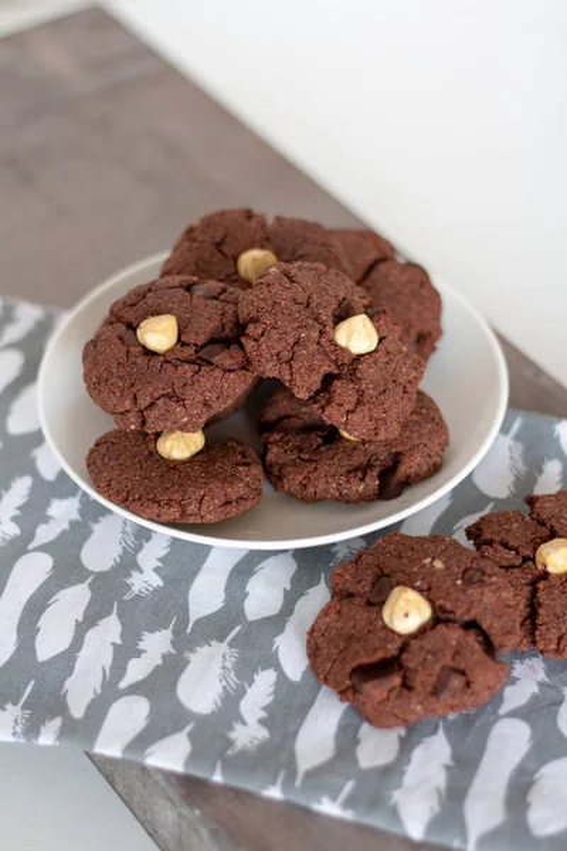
Q1. Where along the depth axis is the stack of chocolate cookies at 251,338, counting from the camera?
A1. About 56.2 cm

Q2. Where along the depth axis is the spot at pixel 211,685, counting from the camera?
A2. About 55.4 cm

Q3. Where along the depth axis is the white ceramic plate at 277,514, counting from the camera?
A3. About 59.9 cm

Q4. Where along the depth axis is the spot at pixel 362,410, counting from the camera?
A4. About 56.0 cm

Q5. Where along the depth axis is the spot at pixel 542,433, counting from the camera?
A5. About 65.1 cm

Q6. Where along the depth axis is the spot at pixel 323,438, counting from the camera?
A6. About 60.1 cm

